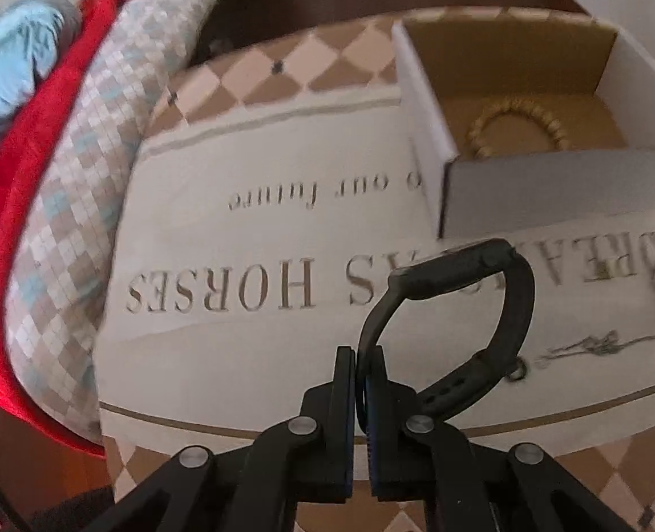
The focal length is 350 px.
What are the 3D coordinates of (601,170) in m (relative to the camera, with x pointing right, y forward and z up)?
(0.130, 0.125, 0.046)

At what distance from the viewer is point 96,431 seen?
27.2 centimetres

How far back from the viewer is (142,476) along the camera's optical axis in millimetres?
177

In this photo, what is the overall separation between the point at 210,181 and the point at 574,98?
29.9cm

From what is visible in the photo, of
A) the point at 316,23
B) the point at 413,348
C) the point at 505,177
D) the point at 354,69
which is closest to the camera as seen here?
the point at 505,177

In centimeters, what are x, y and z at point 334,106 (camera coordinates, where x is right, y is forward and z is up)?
(0.4, 25.1, 12.3)

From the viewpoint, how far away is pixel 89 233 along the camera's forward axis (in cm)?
29.8

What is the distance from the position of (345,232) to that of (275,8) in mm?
1517

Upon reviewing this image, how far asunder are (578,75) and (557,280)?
0.571 feet

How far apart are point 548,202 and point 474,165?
0.06 metres

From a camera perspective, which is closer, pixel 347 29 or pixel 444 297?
pixel 444 297

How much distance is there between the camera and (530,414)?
145 mm

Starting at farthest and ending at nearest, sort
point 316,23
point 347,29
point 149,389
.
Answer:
point 316,23, point 347,29, point 149,389

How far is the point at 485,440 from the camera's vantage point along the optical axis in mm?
147

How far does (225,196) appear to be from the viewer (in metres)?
0.24

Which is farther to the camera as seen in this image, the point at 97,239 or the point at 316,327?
the point at 97,239

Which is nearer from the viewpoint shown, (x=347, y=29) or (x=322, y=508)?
(x=322, y=508)

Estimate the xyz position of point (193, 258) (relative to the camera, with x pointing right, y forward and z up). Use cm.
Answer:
(-9.2, 22.8, 0.5)

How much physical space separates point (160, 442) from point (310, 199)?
18.5 cm

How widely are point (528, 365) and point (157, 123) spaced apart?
37.2cm

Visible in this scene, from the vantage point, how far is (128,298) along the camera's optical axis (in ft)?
0.75

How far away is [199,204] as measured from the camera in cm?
24.5

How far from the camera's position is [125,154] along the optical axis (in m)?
0.35
